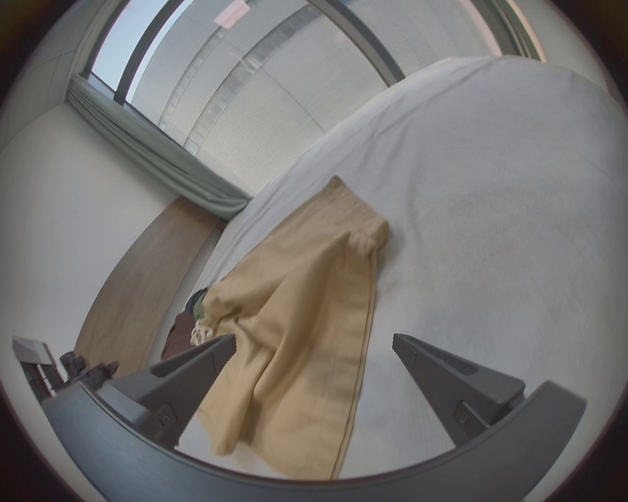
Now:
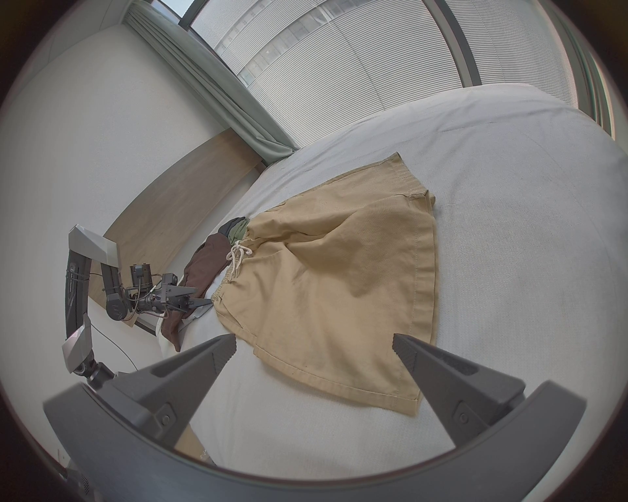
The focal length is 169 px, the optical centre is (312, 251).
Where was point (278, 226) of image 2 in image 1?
[223, 304]
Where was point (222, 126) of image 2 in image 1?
[174, 195]
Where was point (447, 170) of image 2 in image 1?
[394, 176]
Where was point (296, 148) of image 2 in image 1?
[250, 198]
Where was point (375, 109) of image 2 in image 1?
[314, 138]
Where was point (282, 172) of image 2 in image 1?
[238, 228]
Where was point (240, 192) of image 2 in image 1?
[206, 257]
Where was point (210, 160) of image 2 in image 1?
[167, 232]
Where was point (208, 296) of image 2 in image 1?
hidden
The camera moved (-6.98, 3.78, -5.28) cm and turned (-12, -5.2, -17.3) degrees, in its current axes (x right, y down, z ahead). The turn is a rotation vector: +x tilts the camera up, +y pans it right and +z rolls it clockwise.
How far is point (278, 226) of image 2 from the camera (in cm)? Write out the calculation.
Same point in image 1: (223, 304)
Lens distortion: too large to triangulate
Depth ~ 33.8 cm
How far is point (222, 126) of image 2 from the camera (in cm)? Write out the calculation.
Same point in image 1: (174, 195)
Lens distortion: too large to triangulate
Depth ~ 107.5 cm
